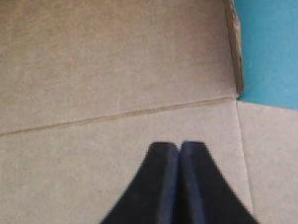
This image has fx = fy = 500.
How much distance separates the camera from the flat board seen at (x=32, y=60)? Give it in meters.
0.340 meters or so.

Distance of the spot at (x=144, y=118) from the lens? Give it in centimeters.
Close to 30.8 centimeters.

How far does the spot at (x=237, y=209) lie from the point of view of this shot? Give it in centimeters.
Estimated at 9.0 centimeters.

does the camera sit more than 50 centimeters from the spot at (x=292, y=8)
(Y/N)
N

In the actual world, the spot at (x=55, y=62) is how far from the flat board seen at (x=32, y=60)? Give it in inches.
0.7 inches

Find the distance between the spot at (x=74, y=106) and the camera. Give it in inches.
It's 12.8 inches away.

